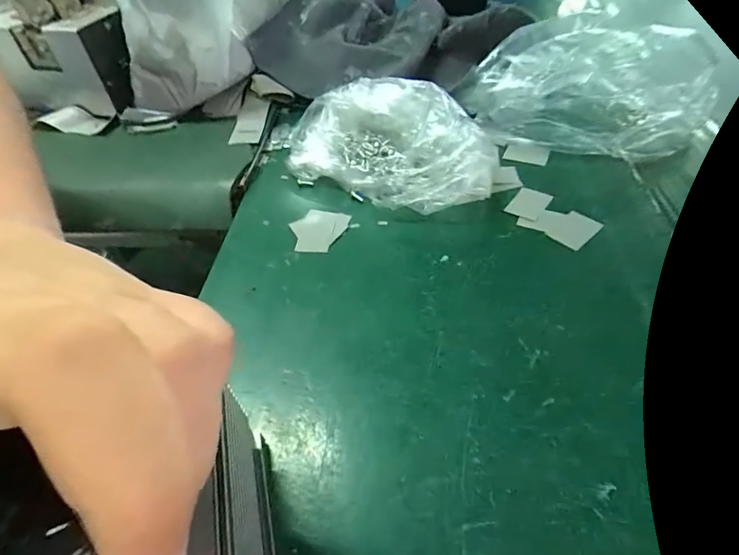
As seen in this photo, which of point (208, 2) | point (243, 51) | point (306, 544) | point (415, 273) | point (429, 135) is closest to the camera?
point (306, 544)

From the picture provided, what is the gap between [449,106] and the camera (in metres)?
0.31

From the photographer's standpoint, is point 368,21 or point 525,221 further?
point 368,21

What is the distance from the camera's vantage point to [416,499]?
176 millimetres

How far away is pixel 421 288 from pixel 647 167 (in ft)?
0.78

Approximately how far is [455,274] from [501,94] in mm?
163

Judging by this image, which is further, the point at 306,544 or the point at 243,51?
the point at 243,51

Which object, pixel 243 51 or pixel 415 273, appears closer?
pixel 415 273

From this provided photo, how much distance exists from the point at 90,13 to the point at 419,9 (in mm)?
301

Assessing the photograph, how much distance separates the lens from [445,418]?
197 mm

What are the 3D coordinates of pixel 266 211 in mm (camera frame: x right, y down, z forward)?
(-73, -47, 313)

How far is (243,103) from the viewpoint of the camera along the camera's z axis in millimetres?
407

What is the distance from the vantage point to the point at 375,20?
0.44 metres

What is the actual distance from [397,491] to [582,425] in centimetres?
8.6

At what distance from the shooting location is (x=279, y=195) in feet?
1.08

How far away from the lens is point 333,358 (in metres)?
0.23

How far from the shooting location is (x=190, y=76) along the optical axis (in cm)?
37.4

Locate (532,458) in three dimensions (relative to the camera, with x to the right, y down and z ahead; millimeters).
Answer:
(68, 76, 184)

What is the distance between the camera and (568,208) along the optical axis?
0.29 m

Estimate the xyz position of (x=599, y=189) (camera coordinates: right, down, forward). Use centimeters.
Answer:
(15.6, -6.0, 29.8)

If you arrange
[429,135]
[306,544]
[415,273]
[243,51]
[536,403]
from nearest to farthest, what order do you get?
[306,544], [536,403], [415,273], [429,135], [243,51]

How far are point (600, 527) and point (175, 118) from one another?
1.401ft

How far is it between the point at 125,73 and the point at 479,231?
34.8 centimetres
